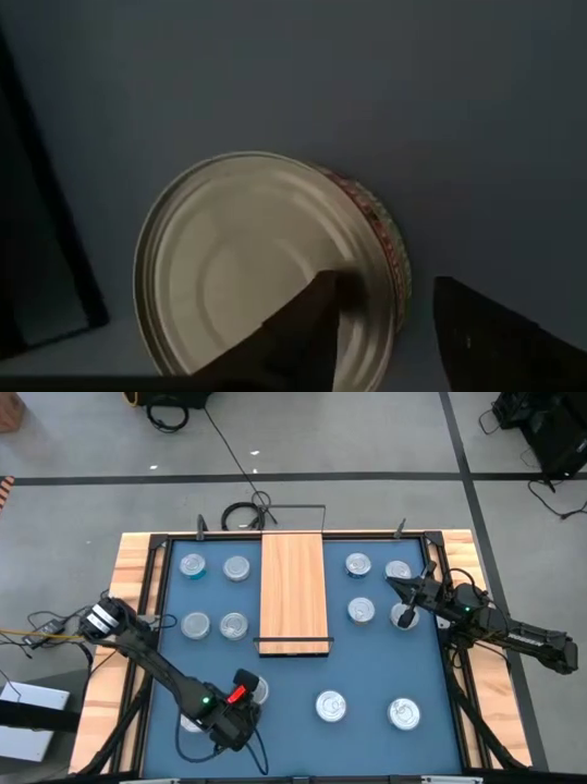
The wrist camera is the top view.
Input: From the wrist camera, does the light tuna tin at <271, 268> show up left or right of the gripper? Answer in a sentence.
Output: The lateral correction needed for the light tuna tin at <271, 268> is to the left.
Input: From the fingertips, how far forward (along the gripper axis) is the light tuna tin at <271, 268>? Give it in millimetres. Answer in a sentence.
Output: The along-axis distance from the fingertips to the light tuna tin at <271, 268> works out to 10 mm.
